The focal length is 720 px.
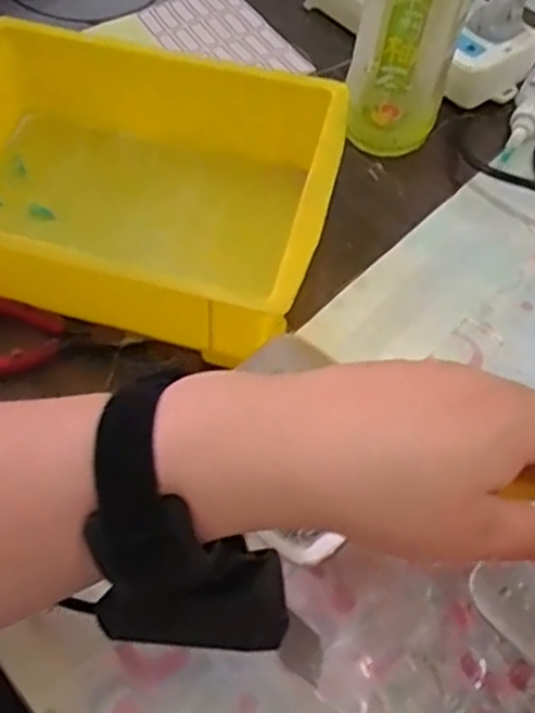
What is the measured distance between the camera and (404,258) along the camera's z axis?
0.461 m

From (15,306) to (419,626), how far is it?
0.272 meters

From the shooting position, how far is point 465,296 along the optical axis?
449mm

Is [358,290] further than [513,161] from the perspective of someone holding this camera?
No

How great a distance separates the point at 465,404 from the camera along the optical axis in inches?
10.30

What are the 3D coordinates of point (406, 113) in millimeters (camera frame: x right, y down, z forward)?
(92, -162, 472)

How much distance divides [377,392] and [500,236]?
0.830ft

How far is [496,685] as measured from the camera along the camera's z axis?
0.344 metres

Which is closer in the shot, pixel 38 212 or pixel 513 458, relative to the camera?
pixel 513 458

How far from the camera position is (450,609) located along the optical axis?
357mm

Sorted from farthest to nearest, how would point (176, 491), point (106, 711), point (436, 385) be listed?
point (106, 711)
point (436, 385)
point (176, 491)

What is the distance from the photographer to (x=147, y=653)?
34.0 centimetres

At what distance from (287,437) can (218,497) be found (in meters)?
0.030

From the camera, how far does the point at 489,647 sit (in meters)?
0.351

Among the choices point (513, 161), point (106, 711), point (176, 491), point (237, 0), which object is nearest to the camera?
point (176, 491)

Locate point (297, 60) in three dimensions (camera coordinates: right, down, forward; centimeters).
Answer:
(2.5, -24.4, 57.7)

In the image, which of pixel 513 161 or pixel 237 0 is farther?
pixel 237 0

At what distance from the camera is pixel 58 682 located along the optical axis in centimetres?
33.4

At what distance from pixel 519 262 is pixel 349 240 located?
11.2cm

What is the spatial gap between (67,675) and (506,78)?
1.552 feet

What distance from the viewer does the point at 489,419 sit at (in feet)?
0.846

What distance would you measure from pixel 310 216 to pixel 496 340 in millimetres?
142

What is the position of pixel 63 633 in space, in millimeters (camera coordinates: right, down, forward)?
(-94, 126, 342)
